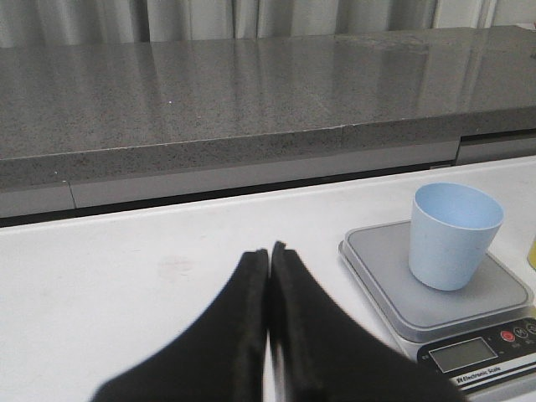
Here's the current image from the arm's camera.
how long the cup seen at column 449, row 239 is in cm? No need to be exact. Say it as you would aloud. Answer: ten centimetres
